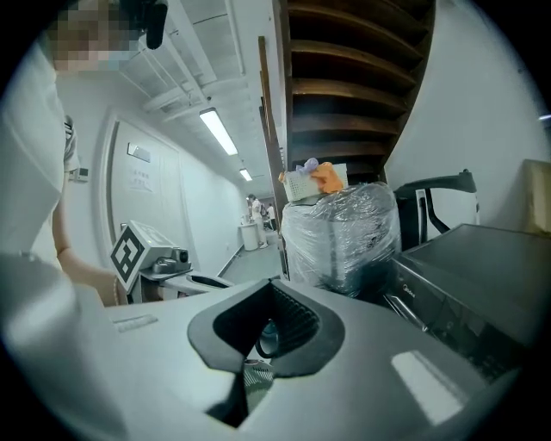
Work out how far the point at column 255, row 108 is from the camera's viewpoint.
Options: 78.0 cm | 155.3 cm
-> 155.3 cm
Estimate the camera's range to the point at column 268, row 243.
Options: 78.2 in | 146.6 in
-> 146.6 in
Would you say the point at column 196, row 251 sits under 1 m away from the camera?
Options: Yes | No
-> No
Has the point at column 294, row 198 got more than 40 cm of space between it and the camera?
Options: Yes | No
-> Yes
